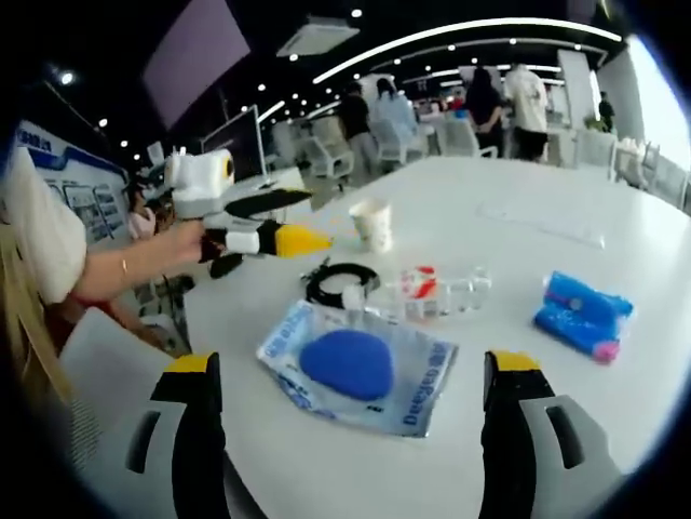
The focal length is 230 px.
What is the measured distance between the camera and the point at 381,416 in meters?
0.163

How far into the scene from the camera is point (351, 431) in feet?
0.528

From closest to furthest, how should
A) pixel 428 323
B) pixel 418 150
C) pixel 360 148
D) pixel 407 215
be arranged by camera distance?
pixel 428 323, pixel 407 215, pixel 418 150, pixel 360 148

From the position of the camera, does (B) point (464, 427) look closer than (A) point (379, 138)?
Yes

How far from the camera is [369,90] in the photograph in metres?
2.627

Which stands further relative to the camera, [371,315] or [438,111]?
[438,111]

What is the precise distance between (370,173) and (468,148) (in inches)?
52.85

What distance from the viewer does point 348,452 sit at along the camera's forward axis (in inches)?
5.64

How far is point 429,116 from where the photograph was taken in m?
2.804

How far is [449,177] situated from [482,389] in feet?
2.201

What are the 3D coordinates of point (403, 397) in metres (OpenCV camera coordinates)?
(0.047, 0.126, 0.173)

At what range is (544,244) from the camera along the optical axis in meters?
0.284

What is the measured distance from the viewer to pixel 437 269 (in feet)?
1.055

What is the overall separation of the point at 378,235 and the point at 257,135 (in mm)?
477

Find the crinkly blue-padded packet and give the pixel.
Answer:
(583, 315)

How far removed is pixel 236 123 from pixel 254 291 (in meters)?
0.539

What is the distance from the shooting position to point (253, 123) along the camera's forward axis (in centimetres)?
54.7

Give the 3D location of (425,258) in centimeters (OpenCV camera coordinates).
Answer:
(12.1, 0.6, 35.2)

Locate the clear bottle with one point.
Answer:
[427,293]
